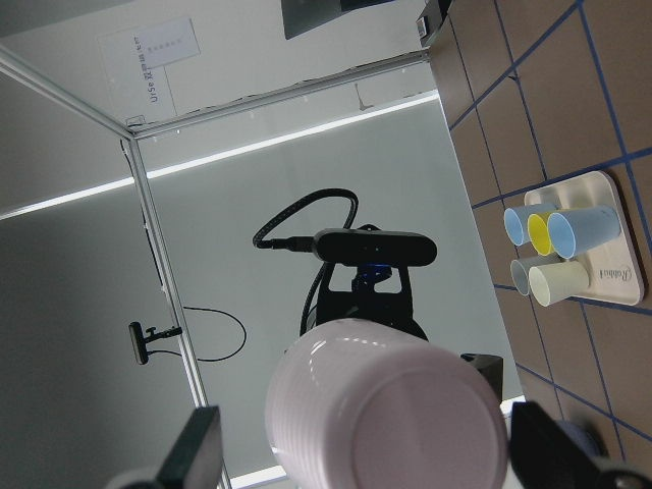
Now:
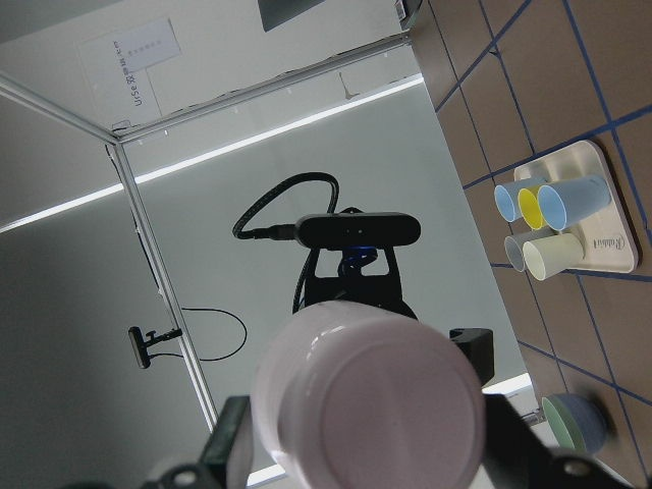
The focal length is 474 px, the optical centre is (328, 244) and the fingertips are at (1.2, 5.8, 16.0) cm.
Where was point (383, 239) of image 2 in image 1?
[399, 259]
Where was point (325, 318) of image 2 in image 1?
[349, 340]
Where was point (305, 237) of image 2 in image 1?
[322, 252]
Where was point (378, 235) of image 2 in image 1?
[394, 254]
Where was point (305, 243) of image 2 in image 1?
[321, 257]
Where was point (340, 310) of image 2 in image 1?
[362, 331]
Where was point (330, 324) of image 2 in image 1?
[357, 348]
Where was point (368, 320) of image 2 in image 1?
[395, 347]
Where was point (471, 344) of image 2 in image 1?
[485, 371]
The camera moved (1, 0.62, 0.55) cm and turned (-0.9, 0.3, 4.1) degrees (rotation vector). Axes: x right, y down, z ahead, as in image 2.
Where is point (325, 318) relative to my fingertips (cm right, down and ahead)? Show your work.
In image 1: (349, 340)
Lens distortion: small
With the camera's turn undone = (349, 340) rotated by (0.9, -0.3, -4.1) degrees = (353, 331)
Shift in x = 353 - 325 = 28 px
Pixels from centre = 353 - 328 = 25 px
Depth = (focal length × move right - pixels from centre × move ahead) / shift = (474 × 1 - 25 × 0.55) / 28 = (474 - 13.75) / 28 = 460.25 / 28 = 16.4 cm
Right of the camera = (x - centre x) × depth / focal length = (325 - 328) × 16.4 / 474 = -0.1 cm
Down from the camera = (y - centre y) × depth / focal length = (318 - 244) × 16.4 / 474 = 2.6 cm
Offset = (right, down, depth) - fingertips = (-0.1, 2.6, 16.4) - (1.2, 5.8, 16.0) = (-1.3, -3.2, 0.4) cm
Is that point where the fingertips would close? no
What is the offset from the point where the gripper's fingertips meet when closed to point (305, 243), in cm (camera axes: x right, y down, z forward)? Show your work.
In image 1: (321, 257)
Lens distortion: small
With the camera's turn undone = (321, 257) rotated by (0.9, -0.3, -4.1) degrees = (319, 250)
Shift in x = 319 - 305 = 14 px
Pixels from centre = 319 - 328 = -9 px
Depth = (focal length × move right - pixels from centre × move ahead) / shift = (474 × 1 - (-9) × 0.55) / 14 = (474 - (-4.95)) / 14 = 478.95 / 14 = 34.2 cm
Right of the camera = (x - centre x) × depth / focal length = (305 - 328) × 34.2 / 474 = -1.7 cm
Down from the camera = (y - centre y) × depth / focal length = (243 - 244) × 34.2 / 474 = -0.1 cm
Offset = (right, down, depth) - fingertips = (-1.7, -0.1, 34.2) - (1.2, 5.8, 16.0) = (-2.9, -5.9, 18.2) cm
Is that point where the fingertips would close? no
